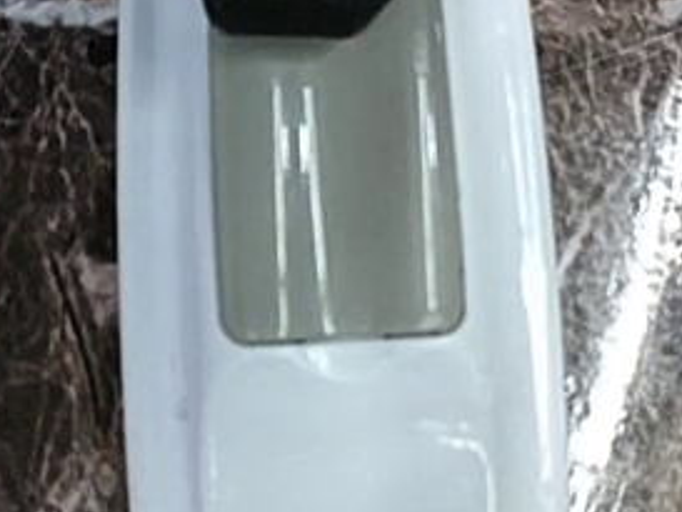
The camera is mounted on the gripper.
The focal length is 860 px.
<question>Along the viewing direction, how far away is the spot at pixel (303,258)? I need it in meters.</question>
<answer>About 0.083 meters</answer>
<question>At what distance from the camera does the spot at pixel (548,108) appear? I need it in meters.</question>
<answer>About 0.110 meters</answer>
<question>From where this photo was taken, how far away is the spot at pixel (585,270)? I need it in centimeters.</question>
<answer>About 10.7 centimeters</answer>
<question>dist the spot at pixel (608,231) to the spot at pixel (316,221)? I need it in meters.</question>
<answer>About 0.045 meters</answer>
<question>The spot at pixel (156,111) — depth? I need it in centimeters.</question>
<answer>About 9.1 centimeters</answer>
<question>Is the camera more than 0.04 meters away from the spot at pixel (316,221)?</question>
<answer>Yes</answer>
